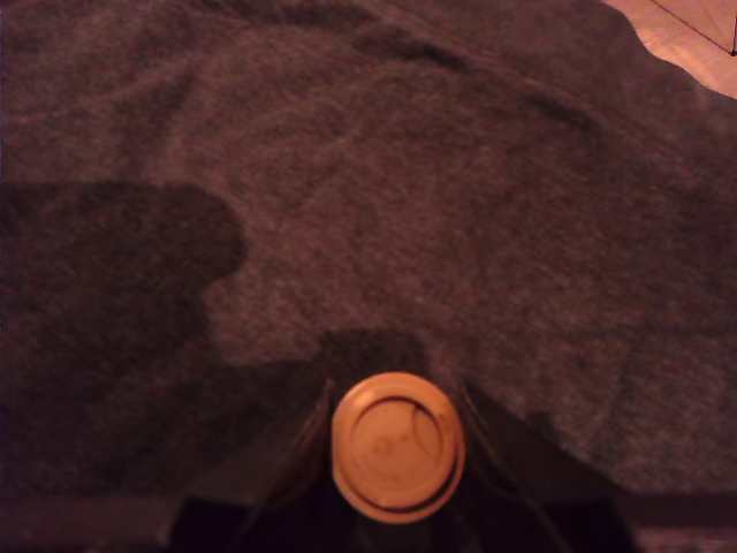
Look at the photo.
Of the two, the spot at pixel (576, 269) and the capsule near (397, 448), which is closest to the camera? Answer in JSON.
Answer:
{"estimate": "capsule near (397, 448)"}
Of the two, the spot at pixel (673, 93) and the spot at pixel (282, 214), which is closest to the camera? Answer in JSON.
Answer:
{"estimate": "spot at pixel (282, 214)"}
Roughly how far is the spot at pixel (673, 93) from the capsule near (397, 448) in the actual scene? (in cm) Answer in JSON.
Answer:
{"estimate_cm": 20.0}
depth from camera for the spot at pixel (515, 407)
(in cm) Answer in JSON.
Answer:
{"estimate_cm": 14.9}
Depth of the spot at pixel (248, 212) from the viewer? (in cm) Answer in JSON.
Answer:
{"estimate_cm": 16.7}
